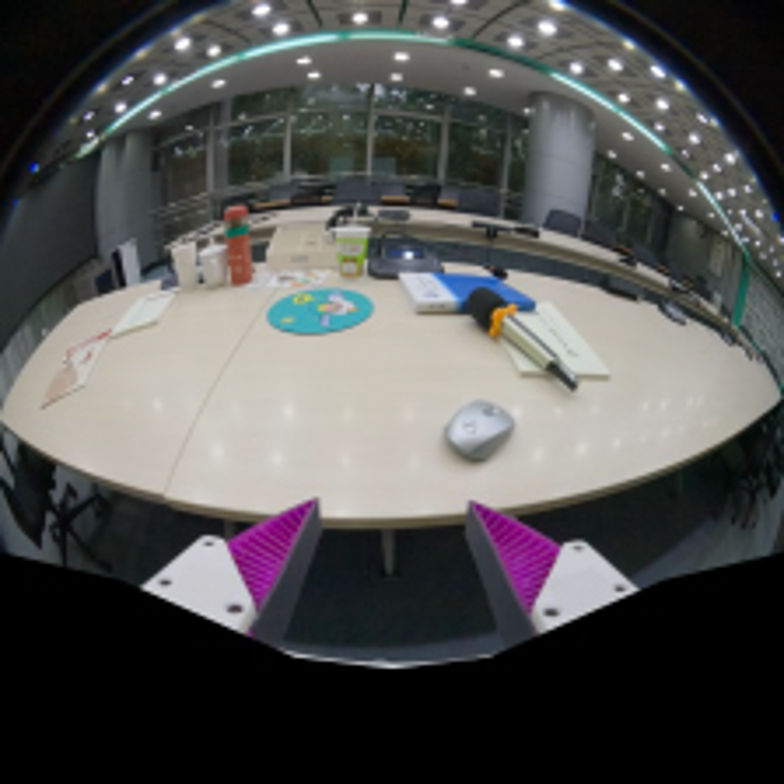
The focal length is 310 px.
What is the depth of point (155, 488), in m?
0.26
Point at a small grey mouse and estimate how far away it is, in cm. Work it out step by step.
Pixel: (477, 428)
Endpoints: (461, 410), (498, 447)
Size in the image = sqrt((498 - 461)^2 + (447 - 410)^2) = 52 px
Actual size: about 6.0 cm
Distance from the camera = focal length * actual size / size in the image = 310 * 6.0 / 52 = 35.8 cm
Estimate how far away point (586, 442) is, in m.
0.35
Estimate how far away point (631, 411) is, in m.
0.41
